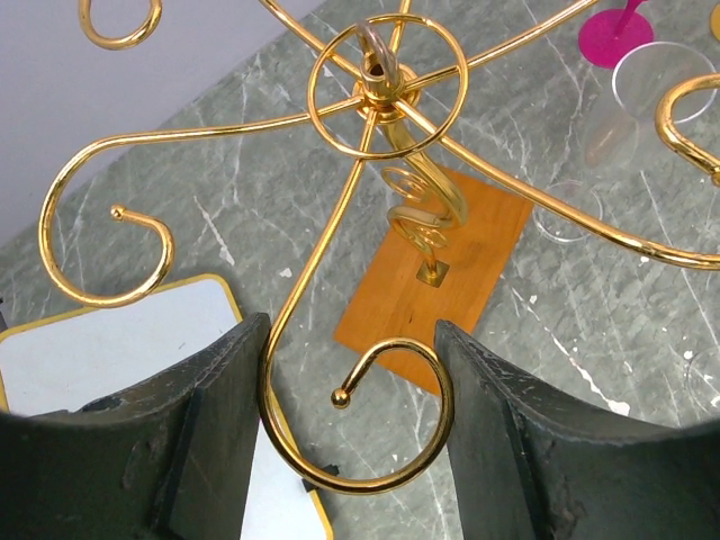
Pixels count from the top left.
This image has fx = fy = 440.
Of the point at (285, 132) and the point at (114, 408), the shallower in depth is the point at (114, 408).
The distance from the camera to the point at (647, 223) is 428 mm.
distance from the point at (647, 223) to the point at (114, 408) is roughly 485 mm
